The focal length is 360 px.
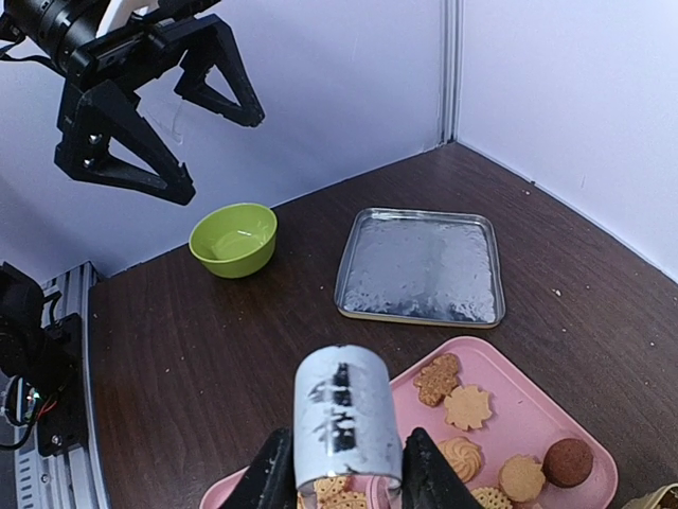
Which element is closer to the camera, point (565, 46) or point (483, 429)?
point (483, 429)

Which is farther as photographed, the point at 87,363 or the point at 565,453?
the point at 87,363

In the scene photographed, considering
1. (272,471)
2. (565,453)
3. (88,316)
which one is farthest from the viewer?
(88,316)

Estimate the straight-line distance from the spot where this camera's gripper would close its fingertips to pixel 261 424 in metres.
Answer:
0.238

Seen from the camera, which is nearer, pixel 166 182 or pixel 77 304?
pixel 166 182

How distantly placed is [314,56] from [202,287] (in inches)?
14.82

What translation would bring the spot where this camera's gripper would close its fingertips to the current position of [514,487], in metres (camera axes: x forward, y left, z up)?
(0.123, -0.130, -0.127)

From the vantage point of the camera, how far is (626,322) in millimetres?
327

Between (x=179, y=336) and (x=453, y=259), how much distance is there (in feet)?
1.105

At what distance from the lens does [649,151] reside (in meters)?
0.357

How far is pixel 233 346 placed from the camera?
361mm

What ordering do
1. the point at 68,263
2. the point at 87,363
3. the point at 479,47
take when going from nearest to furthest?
the point at 87,363
the point at 68,263
the point at 479,47

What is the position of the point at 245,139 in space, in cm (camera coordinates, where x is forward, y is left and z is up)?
(52.2, 15.2, 17.3)

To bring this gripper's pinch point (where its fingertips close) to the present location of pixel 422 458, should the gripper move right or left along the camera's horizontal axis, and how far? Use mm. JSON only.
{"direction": "right", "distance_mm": 16}

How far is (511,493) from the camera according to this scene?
211mm

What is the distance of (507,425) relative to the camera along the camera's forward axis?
267 millimetres

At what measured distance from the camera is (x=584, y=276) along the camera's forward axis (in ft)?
1.271

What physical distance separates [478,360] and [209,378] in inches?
10.52

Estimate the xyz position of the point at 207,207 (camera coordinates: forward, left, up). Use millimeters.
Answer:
(551, 221, 72)

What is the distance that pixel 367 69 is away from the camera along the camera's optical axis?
1.811ft

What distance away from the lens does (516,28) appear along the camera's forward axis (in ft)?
1.513

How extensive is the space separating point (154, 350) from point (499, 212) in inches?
19.43

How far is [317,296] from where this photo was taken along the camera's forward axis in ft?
1.325

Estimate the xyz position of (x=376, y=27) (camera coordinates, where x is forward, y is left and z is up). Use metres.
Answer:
(0.513, -0.054, 0.371)

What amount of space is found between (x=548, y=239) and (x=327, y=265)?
0.999 ft

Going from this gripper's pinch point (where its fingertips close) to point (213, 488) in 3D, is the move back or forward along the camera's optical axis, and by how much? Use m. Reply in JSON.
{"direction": "forward", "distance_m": 0.146}

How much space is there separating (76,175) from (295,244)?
0.325m
